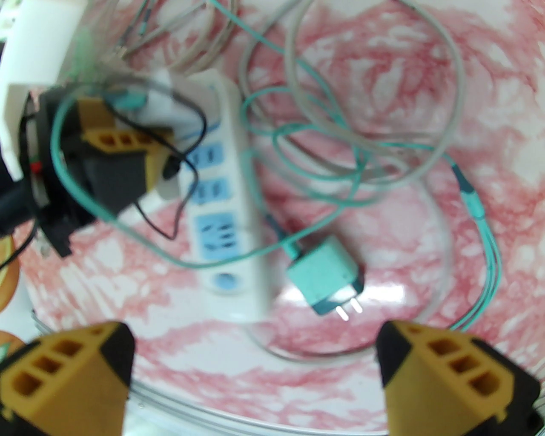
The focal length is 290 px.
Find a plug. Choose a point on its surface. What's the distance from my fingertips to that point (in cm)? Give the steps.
Where the fingertips would meet: at (261, 347), depth ≈ 9.0 cm
Plug: at (326, 273), depth ≈ 18.2 cm
Ahead = object depth - fingertip depth = 18.2 - 9.0 = 9.2 cm
Right of the fingertips ≈ 4.5 cm
Down from the fingertips ≈ -0.5 cm
Distance = √(ahead² + right² + down²) = √(9.2² + 4.5² + (-0.5)²) = 10.3 cm
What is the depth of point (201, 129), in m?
0.187
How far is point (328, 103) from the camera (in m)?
0.185
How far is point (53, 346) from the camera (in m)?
0.061
